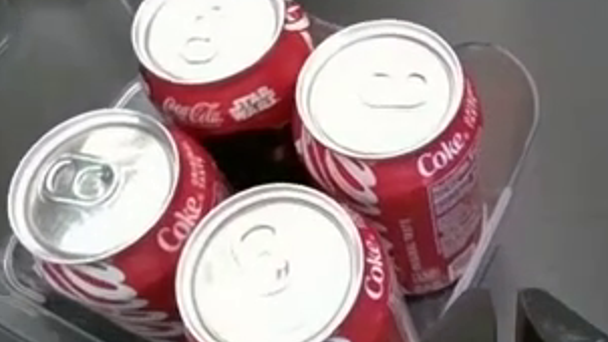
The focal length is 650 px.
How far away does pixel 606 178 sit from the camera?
1.090 feet

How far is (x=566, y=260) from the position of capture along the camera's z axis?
1.037ft

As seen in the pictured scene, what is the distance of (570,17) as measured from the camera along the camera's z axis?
389 mm

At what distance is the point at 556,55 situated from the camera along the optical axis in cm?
37.7

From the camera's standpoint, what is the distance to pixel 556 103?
36.0 centimetres
